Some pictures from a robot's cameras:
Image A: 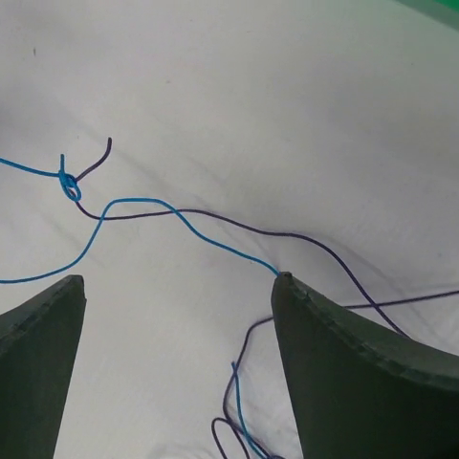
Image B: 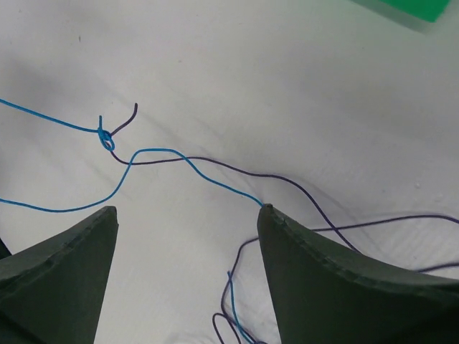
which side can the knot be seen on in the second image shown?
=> Left
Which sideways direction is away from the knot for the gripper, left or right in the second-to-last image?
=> Right
